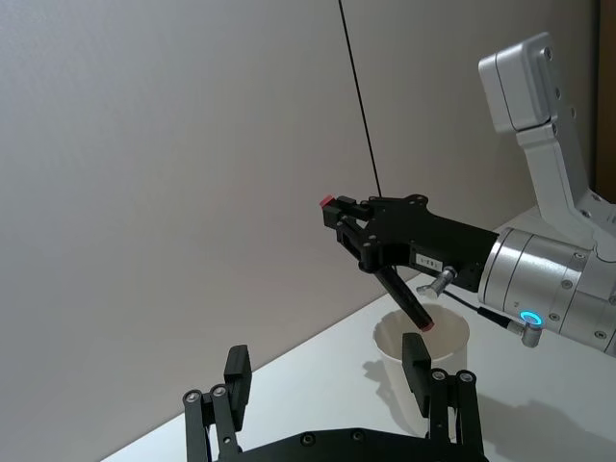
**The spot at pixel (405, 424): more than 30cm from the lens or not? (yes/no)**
Yes

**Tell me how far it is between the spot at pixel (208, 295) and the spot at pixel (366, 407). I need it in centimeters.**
25.6cm

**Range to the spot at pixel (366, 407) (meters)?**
0.468m

